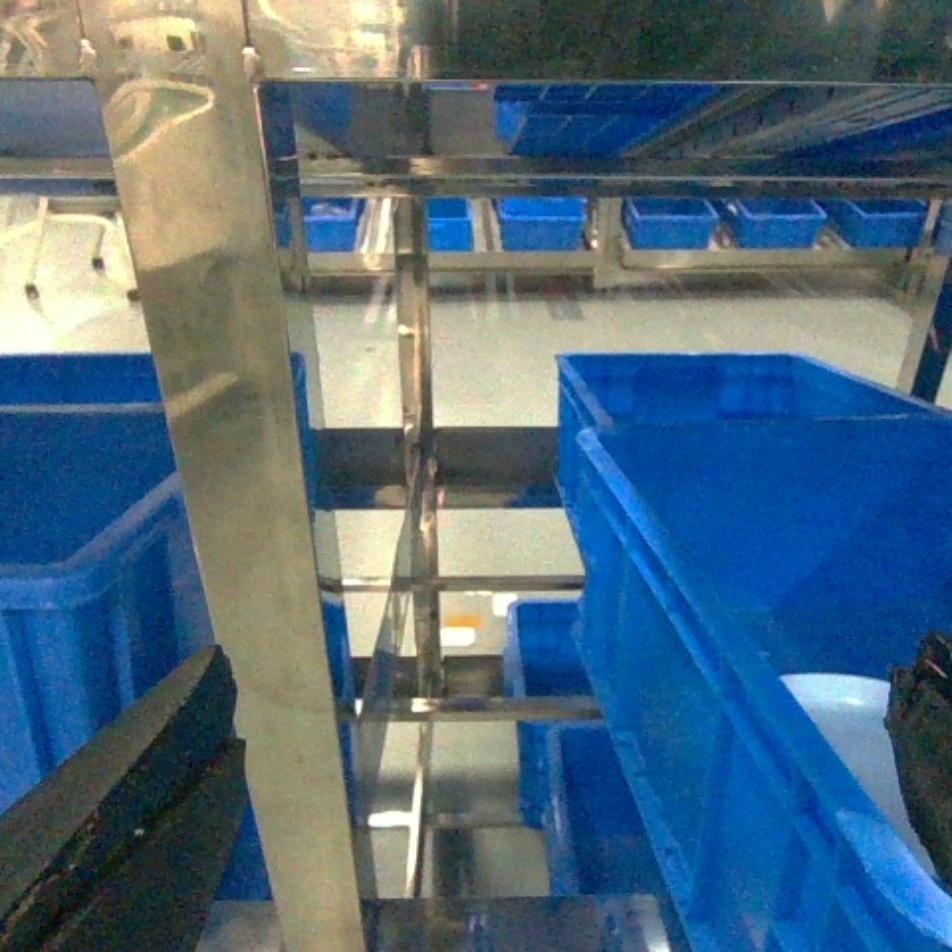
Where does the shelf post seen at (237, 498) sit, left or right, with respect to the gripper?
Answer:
left
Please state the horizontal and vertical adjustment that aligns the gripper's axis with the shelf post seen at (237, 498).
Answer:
8.4 cm left, then 4.8 cm down
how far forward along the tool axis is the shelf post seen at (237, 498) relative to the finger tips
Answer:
12.3 cm
